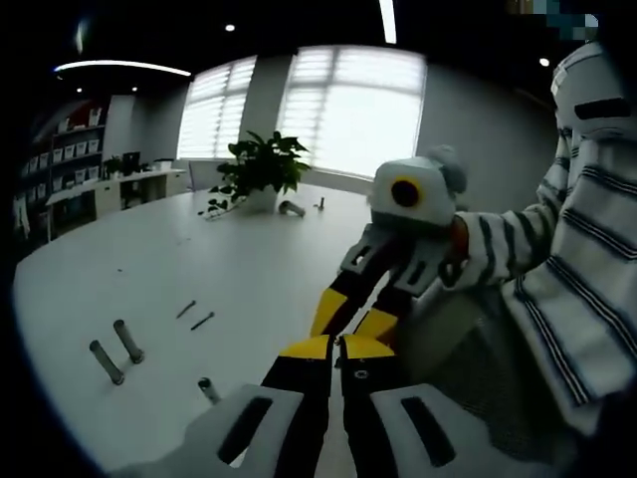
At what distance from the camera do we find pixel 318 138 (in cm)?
241.7

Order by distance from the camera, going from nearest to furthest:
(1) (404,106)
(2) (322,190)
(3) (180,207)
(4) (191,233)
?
(4) (191,233)
(3) (180,207)
(2) (322,190)
(1) (404,106)

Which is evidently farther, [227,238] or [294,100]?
[294,100]

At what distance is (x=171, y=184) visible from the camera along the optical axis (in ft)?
7.83

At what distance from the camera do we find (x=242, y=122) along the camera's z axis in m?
2.52

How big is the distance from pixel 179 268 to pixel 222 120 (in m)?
3.45

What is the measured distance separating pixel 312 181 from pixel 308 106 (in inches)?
41.06

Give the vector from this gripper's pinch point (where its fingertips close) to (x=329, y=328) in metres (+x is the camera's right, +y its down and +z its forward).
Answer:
(-0.005, -0.001, 0.022)

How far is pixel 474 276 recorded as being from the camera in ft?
0.62

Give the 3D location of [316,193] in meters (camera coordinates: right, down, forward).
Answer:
(-0.127, -0.390, 1.584)

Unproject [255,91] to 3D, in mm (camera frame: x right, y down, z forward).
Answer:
(-1124, -2228, 2316)

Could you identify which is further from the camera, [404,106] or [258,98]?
[258,98]

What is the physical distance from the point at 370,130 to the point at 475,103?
1.46m

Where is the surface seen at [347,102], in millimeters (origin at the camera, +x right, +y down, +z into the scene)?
(188, -1763, 2179)

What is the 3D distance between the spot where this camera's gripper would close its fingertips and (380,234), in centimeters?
11.1

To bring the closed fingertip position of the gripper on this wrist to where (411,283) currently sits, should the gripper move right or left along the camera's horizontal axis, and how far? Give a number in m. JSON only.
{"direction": "right", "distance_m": 0.056}

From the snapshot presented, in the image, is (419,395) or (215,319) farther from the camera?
(215,319)

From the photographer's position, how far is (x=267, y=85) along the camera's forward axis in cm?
225.2

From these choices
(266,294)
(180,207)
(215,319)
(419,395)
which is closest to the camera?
(419,395)

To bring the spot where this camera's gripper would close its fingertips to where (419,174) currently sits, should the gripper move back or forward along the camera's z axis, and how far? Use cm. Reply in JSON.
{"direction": "forward", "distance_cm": 3.2}

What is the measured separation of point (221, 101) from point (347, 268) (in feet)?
12.87

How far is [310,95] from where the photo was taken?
2.24 metres

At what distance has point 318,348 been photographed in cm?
9.6

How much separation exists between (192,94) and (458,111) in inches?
179.67

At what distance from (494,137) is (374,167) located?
65.15 inches

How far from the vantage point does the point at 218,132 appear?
2773 mm

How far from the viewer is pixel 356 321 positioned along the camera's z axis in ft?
1.17
